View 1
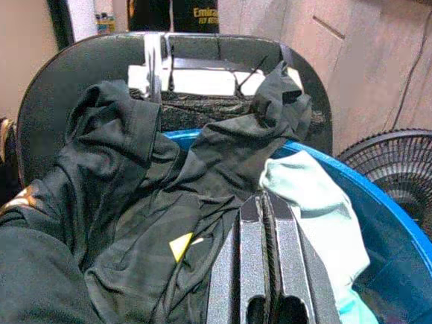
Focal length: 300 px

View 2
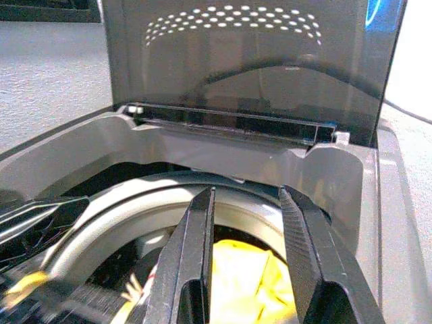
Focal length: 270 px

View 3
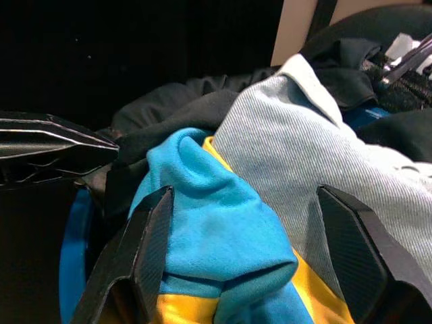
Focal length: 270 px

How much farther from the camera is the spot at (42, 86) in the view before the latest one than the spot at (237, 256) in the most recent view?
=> 42.6 cm
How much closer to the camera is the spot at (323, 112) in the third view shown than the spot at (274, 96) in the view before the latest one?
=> 23.9 cm
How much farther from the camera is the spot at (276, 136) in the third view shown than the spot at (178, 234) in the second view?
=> 4.6 cm
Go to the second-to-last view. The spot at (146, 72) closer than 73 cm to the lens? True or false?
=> true
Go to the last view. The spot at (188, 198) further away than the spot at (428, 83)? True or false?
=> false
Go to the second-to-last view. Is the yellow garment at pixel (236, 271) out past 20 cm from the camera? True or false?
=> true
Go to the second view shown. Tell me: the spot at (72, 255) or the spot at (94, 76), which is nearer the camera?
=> the spot at (72, 255)
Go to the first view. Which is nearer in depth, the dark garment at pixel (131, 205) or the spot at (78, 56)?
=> the dark garment at pixel (131, 205)
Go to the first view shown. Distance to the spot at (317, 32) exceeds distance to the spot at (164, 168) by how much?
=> about 94.5 cm
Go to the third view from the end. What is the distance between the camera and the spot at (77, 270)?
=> about 19.8 cm
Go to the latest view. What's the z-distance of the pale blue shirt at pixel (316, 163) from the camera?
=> about 11.7 cm
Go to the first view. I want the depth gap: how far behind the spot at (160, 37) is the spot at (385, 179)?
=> about 16.9 cm
